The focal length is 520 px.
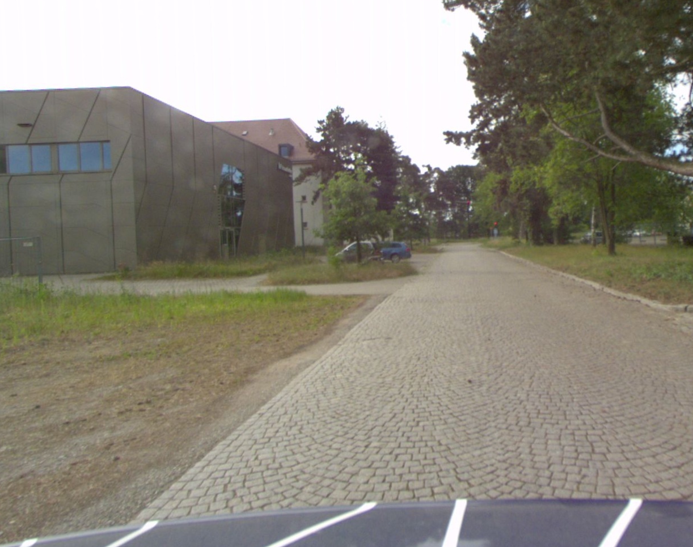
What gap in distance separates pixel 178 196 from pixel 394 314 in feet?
86.2

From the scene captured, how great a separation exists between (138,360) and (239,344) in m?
1.53

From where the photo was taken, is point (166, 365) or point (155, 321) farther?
point (155, 321)

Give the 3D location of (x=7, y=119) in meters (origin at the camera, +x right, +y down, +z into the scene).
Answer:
(-17.20, -8.29, 31.64)

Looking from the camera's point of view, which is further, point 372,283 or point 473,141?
point 473,141

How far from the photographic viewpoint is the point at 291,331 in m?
10.5

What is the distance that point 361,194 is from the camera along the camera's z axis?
24505 millimetres

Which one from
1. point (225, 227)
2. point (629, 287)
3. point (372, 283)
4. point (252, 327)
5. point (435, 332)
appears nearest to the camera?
point (435, 332)

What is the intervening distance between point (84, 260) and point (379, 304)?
22961 mm

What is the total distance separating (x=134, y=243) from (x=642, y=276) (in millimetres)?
25894

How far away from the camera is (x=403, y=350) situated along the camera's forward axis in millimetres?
7876

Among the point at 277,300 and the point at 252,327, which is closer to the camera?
the point at 252,327

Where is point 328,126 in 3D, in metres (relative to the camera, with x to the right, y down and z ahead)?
(-1.45, -17.66, 62.81)

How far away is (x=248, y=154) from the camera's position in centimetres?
4482

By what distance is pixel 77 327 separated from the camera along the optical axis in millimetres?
12754

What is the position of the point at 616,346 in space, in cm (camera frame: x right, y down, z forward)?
(398, 109, 698)

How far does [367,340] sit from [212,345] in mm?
2723

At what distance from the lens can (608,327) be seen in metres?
8.35

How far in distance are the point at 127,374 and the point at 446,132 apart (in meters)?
34.8

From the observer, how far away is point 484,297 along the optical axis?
13608mm

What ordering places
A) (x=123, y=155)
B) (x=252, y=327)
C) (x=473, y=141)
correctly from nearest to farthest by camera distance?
(x=252, y=327) → (x=123, y=155) → (x=473, y=141)

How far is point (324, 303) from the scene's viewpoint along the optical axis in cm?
1461

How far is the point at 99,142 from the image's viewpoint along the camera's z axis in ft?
101
